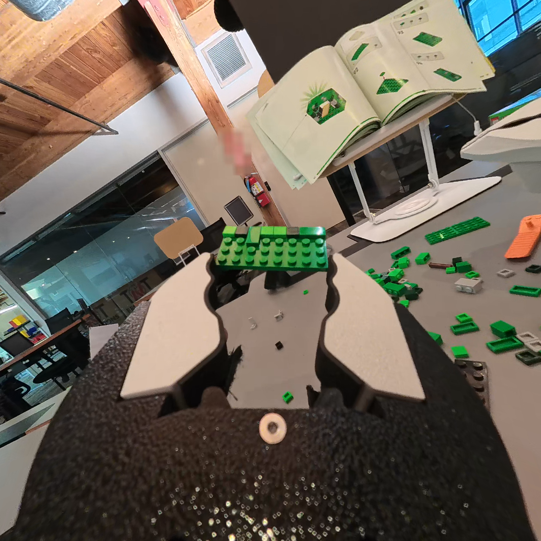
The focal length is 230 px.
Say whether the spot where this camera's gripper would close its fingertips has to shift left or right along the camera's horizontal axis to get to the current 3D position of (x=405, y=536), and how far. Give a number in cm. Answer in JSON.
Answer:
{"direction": "right", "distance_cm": 2.1}

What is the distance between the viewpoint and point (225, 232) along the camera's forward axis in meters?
0.143

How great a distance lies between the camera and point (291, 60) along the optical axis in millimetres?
418

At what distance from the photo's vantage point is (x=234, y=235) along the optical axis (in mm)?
142

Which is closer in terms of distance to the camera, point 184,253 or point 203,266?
point 203,266

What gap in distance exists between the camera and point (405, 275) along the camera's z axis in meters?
0.280

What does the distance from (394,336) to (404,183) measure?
3415mm

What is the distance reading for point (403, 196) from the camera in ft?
10.187

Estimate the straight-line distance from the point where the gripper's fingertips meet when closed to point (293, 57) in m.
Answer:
0.471

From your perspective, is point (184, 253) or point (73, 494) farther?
point (184, 253)

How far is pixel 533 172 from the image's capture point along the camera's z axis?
0.172m

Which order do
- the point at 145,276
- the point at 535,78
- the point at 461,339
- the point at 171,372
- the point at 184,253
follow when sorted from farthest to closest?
the point at 145,276
the point at 535,78
the point at 184,253
the point at 461,339
the point at 171,372

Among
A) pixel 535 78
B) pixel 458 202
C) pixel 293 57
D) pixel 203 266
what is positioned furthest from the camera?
pixel 535 78

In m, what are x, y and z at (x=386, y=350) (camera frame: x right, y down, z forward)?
(0.037, 0.025, 0.071)

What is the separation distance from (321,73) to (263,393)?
1.600 ft

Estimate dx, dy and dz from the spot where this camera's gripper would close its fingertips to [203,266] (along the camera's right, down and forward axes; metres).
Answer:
(-0.034, 0.007, -0.034)

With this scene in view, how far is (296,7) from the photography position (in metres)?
0.412

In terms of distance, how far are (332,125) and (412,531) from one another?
436mm

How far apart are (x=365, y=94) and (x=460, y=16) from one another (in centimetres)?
19.1

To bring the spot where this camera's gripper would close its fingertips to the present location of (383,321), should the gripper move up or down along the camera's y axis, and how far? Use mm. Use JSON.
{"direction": "down", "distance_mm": 27}

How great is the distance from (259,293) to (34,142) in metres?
4.949

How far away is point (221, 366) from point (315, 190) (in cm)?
397.0

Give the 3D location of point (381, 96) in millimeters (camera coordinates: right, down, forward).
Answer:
(180, -280, 366)

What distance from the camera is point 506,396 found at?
12.9 cm

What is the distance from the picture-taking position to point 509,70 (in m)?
2.701

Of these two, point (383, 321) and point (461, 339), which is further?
point (461, 339)

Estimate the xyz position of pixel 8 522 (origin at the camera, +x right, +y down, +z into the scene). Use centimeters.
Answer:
(-34.3, 33.0, 29.8)
